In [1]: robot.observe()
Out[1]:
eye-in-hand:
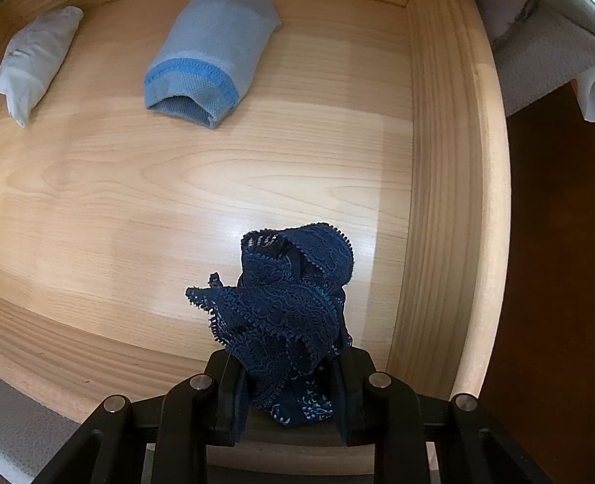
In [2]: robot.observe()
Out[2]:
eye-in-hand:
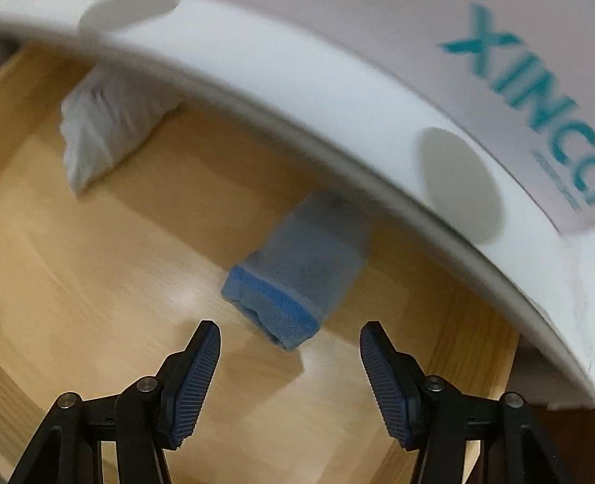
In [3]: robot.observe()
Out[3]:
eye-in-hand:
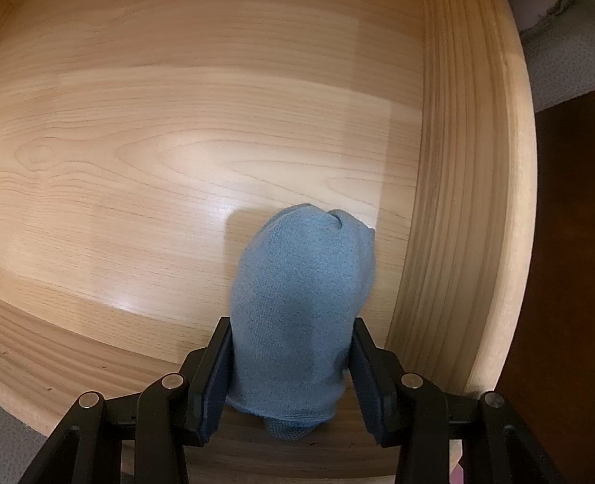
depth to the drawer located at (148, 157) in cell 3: 13.1 cm.
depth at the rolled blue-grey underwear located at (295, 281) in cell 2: 15.3 cm.
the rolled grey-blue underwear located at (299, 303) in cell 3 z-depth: 9.6 cm.
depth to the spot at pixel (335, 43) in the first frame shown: 13.5 cm.
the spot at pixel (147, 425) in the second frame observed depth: 5.5 cm.
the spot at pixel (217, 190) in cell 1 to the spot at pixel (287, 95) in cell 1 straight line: 5.9 cm.
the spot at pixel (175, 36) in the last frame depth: 12.6 cm.
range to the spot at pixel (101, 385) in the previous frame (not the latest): 14.2 cm.
